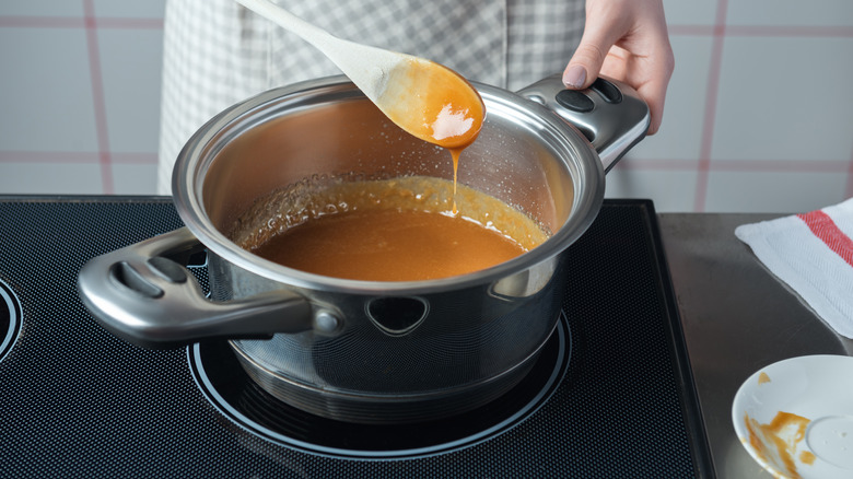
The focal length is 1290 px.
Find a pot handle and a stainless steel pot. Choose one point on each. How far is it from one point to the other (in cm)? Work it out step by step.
Pot handle: at (176, 298), depth ≈ 56.7 cm
Stainless steel pot: at (366, 316), depth ≈ 57.6 cm
Difference in the image plane ≈ 8.4 cm
Depth difference = 57.6 - 56.7 = 0.9 cm
Distance = sqrt(difference in the image plane^2 + depth difference^2) = sqrt(8.4^2 + 0.9^2) = 8.4 cm
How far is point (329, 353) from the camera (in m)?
0.60
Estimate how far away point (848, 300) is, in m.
0.75
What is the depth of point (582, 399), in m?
0.65
